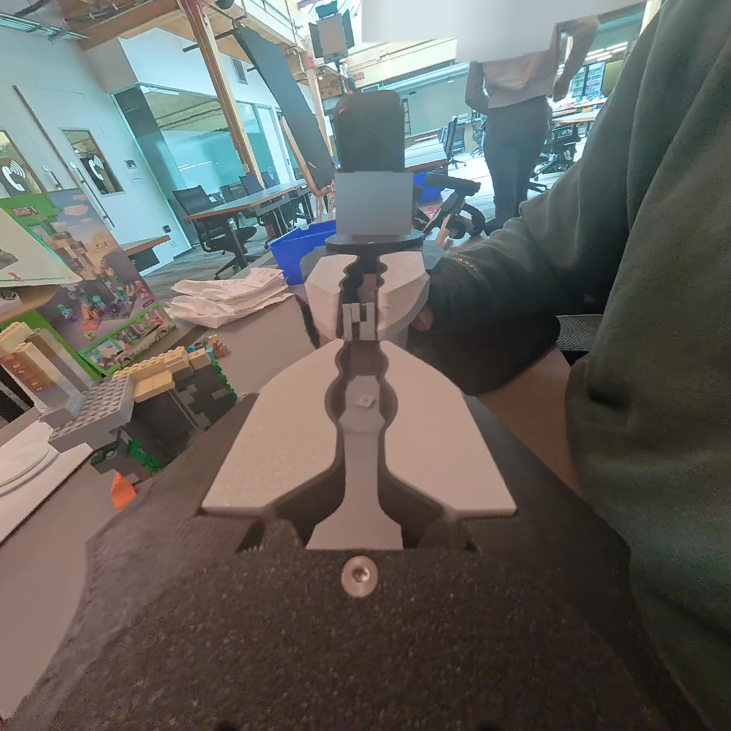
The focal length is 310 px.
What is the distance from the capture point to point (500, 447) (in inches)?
3.04

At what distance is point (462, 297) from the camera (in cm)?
31.6

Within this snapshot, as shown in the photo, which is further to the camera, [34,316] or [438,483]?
[34,316]

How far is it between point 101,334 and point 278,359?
319 millimetres

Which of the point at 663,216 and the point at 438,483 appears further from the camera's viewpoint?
the point at 663,216

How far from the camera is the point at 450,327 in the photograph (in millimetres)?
338

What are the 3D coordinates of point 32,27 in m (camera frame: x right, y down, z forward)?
(-3.923, -3.972, 3.610)

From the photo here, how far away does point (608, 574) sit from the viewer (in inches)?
2.12

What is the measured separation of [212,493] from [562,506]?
0.07m

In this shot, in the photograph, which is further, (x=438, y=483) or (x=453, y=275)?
(x=453, y=275)

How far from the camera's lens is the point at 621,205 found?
26.1 centimetres

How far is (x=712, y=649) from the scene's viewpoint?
126 millimetres

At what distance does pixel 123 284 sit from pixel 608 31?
7.59 meters

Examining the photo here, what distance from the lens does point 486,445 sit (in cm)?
7.8

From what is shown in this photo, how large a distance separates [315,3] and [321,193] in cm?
640.8

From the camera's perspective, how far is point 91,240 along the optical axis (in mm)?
515

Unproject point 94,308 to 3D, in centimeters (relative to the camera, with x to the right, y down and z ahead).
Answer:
(-44.4, -9.3, 50.3)
